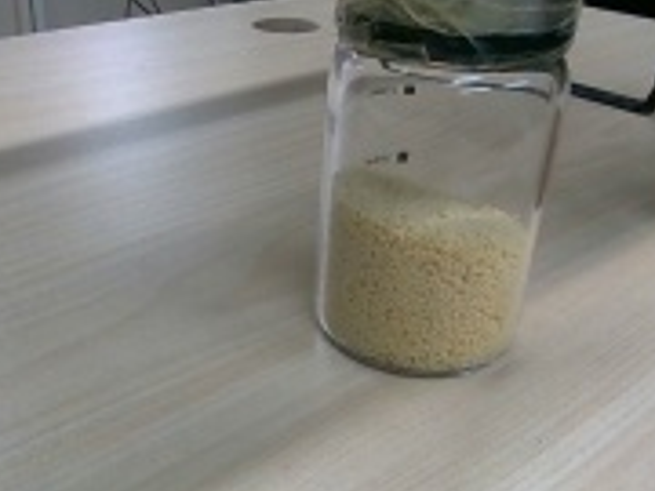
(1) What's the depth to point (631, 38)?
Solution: 59cm.
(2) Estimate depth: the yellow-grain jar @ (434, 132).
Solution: 19cm.
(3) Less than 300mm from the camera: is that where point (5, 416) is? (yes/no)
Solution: Yes.
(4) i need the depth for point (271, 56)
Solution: 50cm.
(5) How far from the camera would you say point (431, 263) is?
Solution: 20cm.
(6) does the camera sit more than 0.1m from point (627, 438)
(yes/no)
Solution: Yes.
